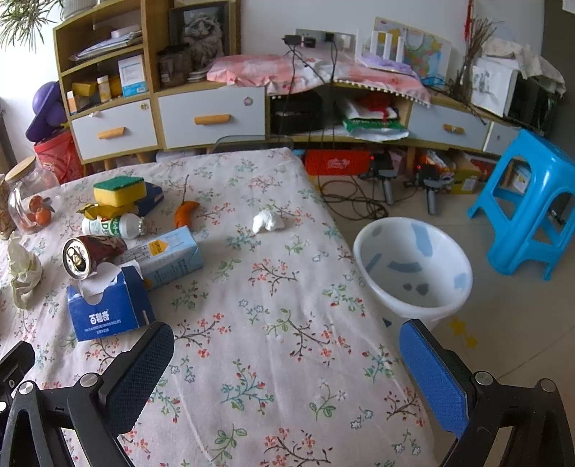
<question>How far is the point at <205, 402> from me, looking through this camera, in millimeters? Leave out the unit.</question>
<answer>195</answer>
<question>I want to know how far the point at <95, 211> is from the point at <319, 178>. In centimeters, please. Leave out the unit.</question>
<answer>88.3</answer>
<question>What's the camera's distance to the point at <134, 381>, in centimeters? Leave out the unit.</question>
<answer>6.5</answer>
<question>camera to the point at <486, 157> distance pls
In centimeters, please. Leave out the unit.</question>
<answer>103.1</answer>
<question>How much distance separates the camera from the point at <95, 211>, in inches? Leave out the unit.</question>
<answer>12.1</answer>
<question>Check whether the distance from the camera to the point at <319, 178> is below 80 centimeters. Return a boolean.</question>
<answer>False</answer>
